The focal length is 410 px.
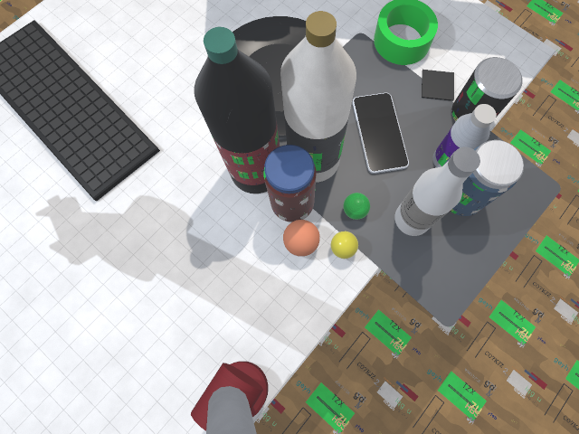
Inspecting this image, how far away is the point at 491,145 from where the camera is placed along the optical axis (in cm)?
53.7

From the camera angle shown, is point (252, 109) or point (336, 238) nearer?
point (252, 109)

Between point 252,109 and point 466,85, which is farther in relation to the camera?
point 466,85

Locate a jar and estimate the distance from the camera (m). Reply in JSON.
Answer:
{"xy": [489, 176], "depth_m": 0.525}

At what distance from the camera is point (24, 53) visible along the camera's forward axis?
75.2 cm

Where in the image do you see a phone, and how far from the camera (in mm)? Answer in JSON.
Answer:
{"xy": [380, 133], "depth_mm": 692}

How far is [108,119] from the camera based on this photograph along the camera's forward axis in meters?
0.712

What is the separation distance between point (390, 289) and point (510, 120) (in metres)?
0.751

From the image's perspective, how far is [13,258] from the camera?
0.664m

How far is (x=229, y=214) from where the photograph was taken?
26.41 inches

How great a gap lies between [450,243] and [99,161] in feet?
1.930

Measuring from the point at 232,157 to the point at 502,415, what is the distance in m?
1.107

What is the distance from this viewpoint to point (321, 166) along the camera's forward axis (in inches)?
24.39

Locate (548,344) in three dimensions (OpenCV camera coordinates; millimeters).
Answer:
(782, 385, 1175)

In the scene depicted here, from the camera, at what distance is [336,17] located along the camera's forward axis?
2.543 ft

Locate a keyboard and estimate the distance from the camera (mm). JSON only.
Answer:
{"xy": [66, 109], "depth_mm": 719}

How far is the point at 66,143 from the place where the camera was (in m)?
0.702

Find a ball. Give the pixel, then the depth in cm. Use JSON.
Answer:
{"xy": [301, 238], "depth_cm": 59.7}

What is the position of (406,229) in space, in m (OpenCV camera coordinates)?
(0.185, 0.019, 0.628)

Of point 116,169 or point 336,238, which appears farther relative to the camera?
point 116,169

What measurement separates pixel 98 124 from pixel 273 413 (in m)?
0.887
